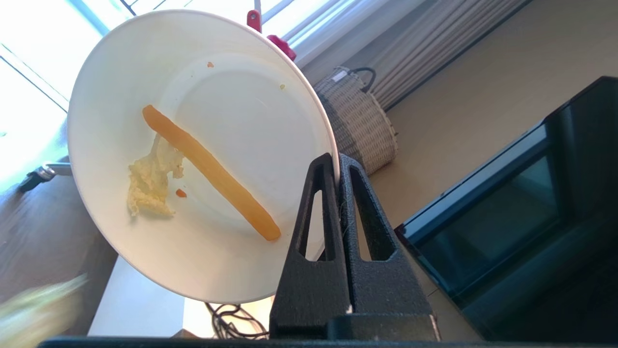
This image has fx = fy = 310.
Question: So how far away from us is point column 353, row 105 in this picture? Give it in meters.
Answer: 1.17 metres

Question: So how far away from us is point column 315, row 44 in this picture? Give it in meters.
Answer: 1.26 metres

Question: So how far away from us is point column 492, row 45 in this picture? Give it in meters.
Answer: 1.28 metres

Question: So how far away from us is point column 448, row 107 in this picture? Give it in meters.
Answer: 1.21 metres

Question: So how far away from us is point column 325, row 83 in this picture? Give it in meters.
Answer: 1.22 metres

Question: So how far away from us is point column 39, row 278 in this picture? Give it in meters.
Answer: 0.87 metres

